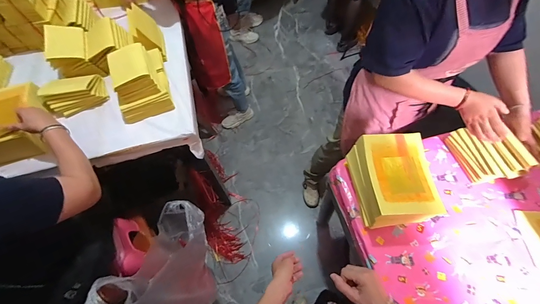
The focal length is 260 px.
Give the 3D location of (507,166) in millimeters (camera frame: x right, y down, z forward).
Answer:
(656, 40, 712)

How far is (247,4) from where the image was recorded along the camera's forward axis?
182.7cm

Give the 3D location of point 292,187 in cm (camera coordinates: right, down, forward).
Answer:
(14.5, 22.7, 164.4)

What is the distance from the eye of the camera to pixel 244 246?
143.4cm

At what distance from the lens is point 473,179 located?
770 mm

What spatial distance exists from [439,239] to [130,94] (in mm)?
1000

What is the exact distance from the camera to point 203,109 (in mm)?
1737

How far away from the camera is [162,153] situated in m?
1.217

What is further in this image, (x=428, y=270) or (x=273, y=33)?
(x=273, y=33)

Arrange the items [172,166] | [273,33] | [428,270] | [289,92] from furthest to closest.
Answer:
1. [273,33]
2. [289,92]
3. [172,166]
4. [428,270]

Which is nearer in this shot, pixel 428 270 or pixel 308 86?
pixel 428 270

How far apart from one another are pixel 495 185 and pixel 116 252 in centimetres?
123.9

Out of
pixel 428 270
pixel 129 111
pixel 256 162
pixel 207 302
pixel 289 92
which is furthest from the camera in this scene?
pixel 289 92

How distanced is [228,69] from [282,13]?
49.29 inches

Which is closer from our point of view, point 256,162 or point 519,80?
point 519,80

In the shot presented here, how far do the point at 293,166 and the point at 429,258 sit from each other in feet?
3.347

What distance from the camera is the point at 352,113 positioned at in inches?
38.84

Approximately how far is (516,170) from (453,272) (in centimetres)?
32.6

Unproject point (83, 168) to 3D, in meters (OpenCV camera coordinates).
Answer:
(-0.494, 0.043, 0.683)

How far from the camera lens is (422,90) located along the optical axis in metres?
0.726

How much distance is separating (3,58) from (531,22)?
73.04 inches

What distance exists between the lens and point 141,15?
0.911m

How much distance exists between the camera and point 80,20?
3.178 feet
